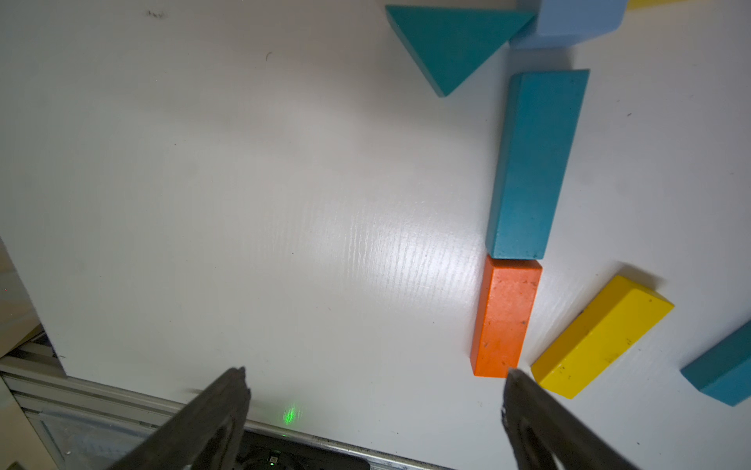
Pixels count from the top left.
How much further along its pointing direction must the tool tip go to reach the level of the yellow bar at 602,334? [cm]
6.1 cm.
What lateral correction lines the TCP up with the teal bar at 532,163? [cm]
Right by 7.9 cm.
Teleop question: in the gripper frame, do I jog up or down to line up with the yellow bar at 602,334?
Down.
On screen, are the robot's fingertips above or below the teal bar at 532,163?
Below.
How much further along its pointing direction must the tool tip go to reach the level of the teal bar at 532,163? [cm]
7.1 cm.
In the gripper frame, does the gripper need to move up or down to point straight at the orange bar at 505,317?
Down.
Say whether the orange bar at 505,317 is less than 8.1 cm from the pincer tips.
No.
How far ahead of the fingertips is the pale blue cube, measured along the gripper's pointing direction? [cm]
5.8 cm.
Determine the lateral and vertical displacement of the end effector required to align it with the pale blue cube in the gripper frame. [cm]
Right by 7.2 cm and up by 11.0 cm.
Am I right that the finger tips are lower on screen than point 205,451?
No.
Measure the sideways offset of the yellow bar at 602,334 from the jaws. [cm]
Right by 14.7 cm.
